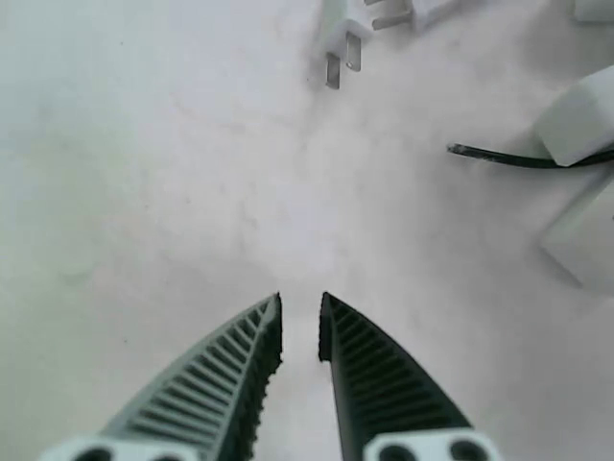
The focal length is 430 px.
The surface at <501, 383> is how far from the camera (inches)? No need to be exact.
roughly 6 inches
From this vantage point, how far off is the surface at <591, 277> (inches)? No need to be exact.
roughly 6 inches
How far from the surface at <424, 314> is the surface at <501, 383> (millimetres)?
roughly 35 millimetres
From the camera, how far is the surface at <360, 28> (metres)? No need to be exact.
roughly 0.16 metres
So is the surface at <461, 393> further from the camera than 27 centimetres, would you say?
no
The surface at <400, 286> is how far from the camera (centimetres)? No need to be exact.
roughly 16 centimetres
